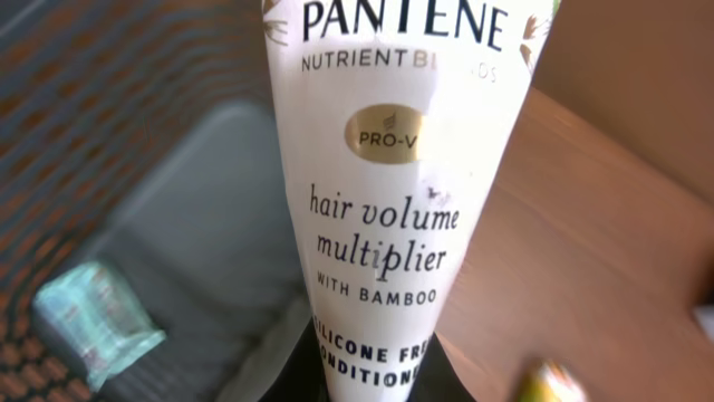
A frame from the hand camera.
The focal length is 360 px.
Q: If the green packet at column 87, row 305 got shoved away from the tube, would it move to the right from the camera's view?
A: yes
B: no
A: B: no
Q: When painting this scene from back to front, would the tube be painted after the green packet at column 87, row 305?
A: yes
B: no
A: A: yes
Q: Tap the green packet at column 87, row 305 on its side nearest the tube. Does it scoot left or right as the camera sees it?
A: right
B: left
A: B: left
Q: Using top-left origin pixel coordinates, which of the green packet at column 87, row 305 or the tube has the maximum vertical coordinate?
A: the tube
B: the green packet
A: B: the green packet
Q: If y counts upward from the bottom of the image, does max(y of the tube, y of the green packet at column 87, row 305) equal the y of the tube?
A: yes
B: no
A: A: yes
